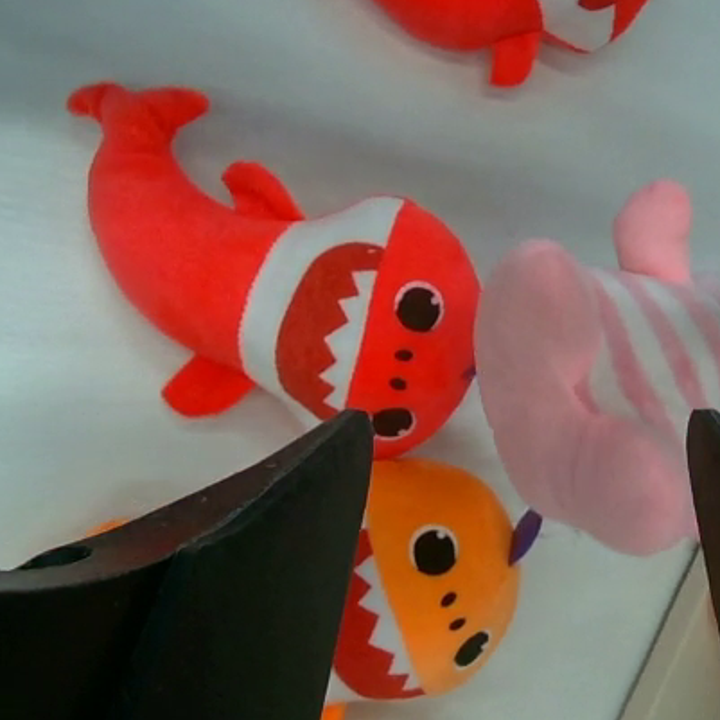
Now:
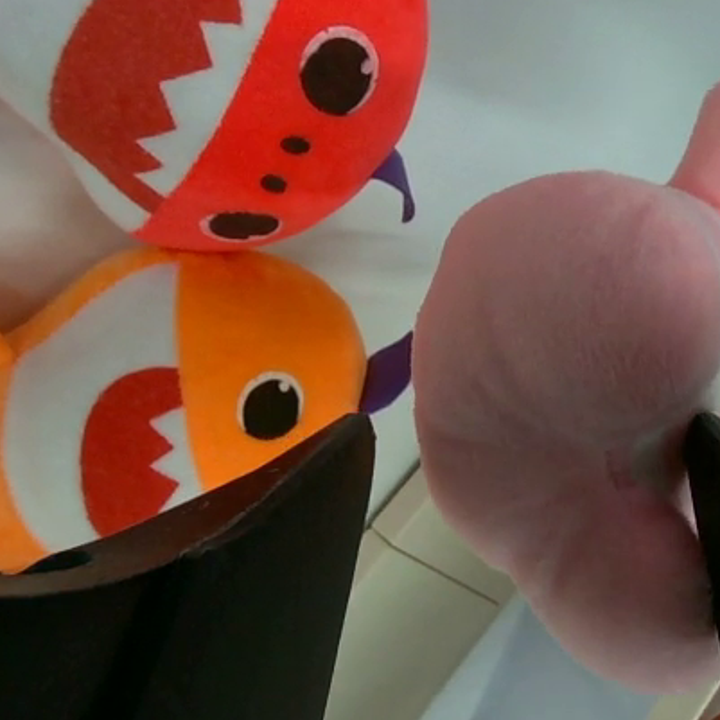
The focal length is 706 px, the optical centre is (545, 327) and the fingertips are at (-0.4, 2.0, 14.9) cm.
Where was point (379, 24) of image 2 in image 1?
[436, 274]
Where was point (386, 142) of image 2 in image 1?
[463, 345]
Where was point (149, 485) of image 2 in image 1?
[359, 619]
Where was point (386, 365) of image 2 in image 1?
[524, 527]
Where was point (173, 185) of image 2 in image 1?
[343, 400]
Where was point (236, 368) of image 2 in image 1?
[405, 524]
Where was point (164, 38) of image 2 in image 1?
[322, 314]
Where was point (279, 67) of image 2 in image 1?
[383, 311]
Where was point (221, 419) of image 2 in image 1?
[400, 561]
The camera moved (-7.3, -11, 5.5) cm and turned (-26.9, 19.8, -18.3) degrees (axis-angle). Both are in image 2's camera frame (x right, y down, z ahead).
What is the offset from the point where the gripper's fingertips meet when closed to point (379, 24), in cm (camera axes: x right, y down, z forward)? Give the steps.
In image 1: (436, 274)
Lens distortion: small
With the camera's turn undone = (436, 274) rotated by (26.9, -19.8, 18.3) degrees = (206, -227)
Disparity in y = -227 − 24 = -251 px
Pixels from centre = -227 − 327 = -554 px
Depth = (focal length × move down − pixels from centre × move ahead) ÷ disparity = (706 × (-11) − (-554) × 5.5) ÷ (-251) = (-7766 − (-3047)) ÷ (-251) = -4719 ÷ (-251) = 18.8 cm
Right of the camera = (x − centre x) × depth ÷ focal length = (379 − 545) × 18.8 ÷ 706 = -4.4 cm
Down from the camera = (y − centre y) × depth ÷ focal length = (24 − 327) × 18.8 ÷ 706 = -8.1 cm
From the fingertips = (right, down, depth) − fingertips = (-4.4, -8.1, 18.8) − (-0.4, 2.0, 14.9) = (-4.0, -10.1, 3.9) cm
Between the fingers? no
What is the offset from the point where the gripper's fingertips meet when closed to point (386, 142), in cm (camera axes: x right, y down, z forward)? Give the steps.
In image 1: (463, 345)
Lens distortion: small
With the camera's turn undone = (463, 345) rotated by (26.9, -19.8, 18.3) degrees = (226, -108)
Disparity in y = -108 − 142 = -250 px
Pixels from centre = -108 − 327 = -435 px
Depth = (focal length × move down − pixels from centre × move ahead) ÷ disparity = (706 × (-11) − (-435) × 5.5) ÷ (-250) = (-7766 − (-2392.5)) ÷ (-250) = -5373.5 ÷ (-250) = 21.5 cm
Right of the camera = (x − centre x) × depth ÷ focal length = (386 − 545) × 21.5 ÷ 706 = -4.8 cm
Down from the camera = (y − centre y) × depth ÷ focal length = (142 − 327) × 21.5 ÷ 706 = -5.6 cm
From the fingertips = (right, down, depth) − fingertips = (-4.8, -5.6, 21.5) − (-0.4, 2.0, 14.9) = (-4.4, -7.6, 6.6) cm
Between the fingers? no
